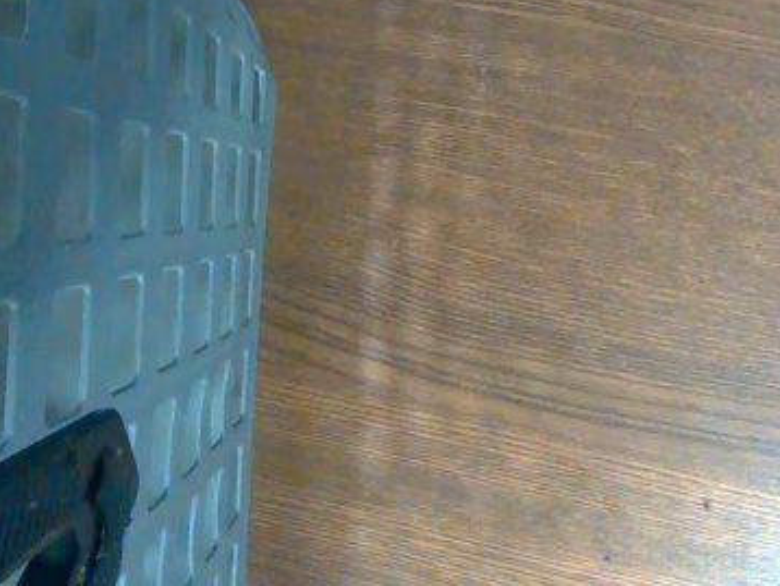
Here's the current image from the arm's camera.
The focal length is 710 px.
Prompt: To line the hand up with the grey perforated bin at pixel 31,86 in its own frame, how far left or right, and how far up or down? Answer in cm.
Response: Move 8.4 cm left and 3.3 cm up.

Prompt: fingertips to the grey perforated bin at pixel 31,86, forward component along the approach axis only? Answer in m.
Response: It's 0.055 m.

